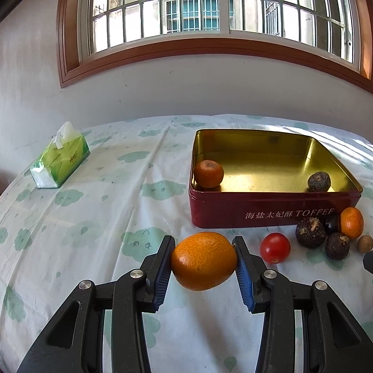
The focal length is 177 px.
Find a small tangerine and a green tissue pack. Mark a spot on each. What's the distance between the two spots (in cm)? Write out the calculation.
Small tangerine: pixel (208, 173), depth ≈ 23.5 cm
Green tissue pack: pixel (59, 159), depth ≈ 26.2 cm
Difference in the image plane ≈ 29.8 cm
Depth difference = 26.2 - 23.5 = 2.7 cm
Distance = sqrt(difference in the image plane^2 + depth difference^2) = sqrt(29.8^2 + 2.7^2) = 29.9 cm
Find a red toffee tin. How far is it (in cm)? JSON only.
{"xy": [273, 214], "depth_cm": 18.2}
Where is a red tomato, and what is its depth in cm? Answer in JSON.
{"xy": [274, 247], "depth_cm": 14.9}
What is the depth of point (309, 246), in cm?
16.4
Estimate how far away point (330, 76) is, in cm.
46.2
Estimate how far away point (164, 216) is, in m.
0.211
